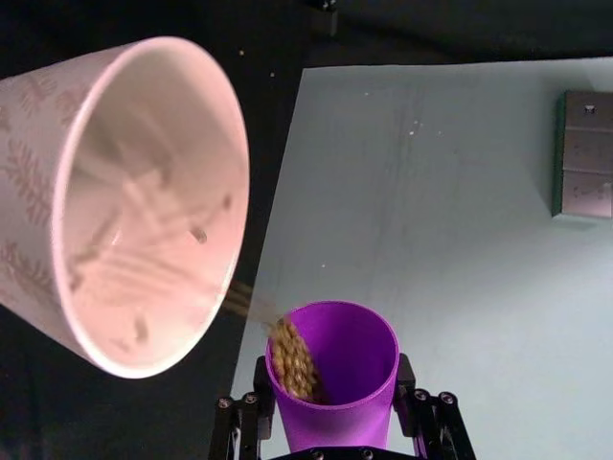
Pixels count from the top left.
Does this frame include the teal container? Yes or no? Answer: no
Give me the range from the camera to the cup at (337, 376). Answer: about 172 mm
